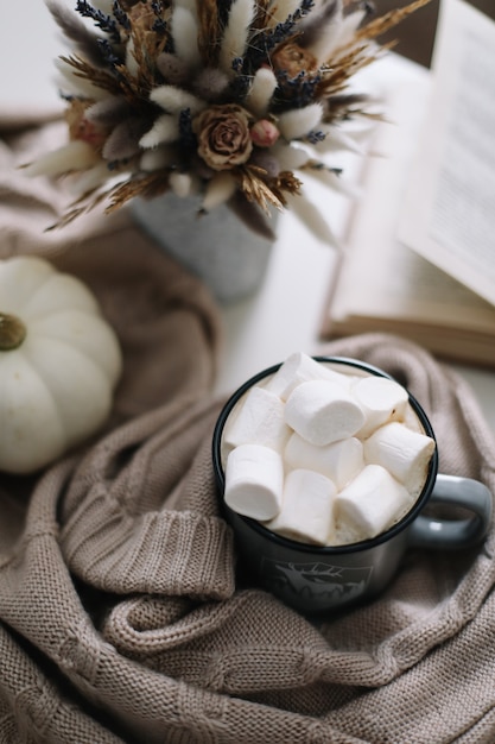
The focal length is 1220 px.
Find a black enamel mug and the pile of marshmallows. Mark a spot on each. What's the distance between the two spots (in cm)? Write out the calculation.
Black enamel mug: pixel (357, 559), depth ~ 48.4 cm
Pile of marshmallows: pixel (324, 454), depth ~ 47.7 cm
Offset across the image ~ 4.4 cm
Depth offset = 48.4 - 47.7 = 0.7 cm
Straight-line distance = sqrt(offset across the image**2 + depth offset**2) = sqrt(4.4**2 + 0.7**2) = 4.5 cm
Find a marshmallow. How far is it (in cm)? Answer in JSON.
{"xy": [302, 374], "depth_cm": 49.0}
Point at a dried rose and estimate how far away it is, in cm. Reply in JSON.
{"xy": [223, 136], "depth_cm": 50.8}
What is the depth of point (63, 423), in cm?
57.2
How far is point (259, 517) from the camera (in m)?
0.476
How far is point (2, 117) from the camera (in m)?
0.656
